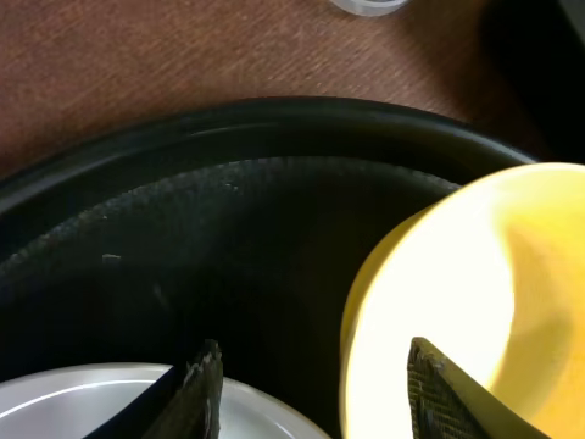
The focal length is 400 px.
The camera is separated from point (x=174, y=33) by 14 cm.
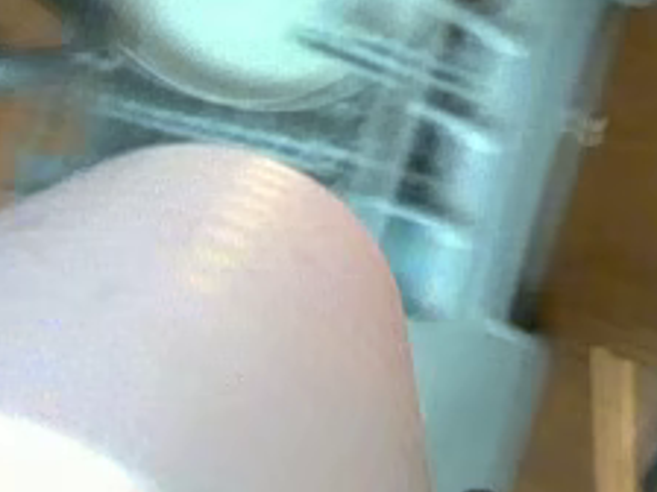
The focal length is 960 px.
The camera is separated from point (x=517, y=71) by 37 cm.
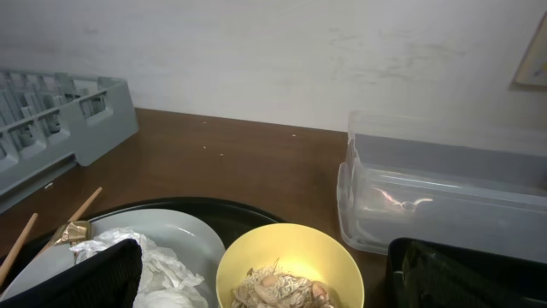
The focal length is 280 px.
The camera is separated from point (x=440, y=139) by 41 cm.
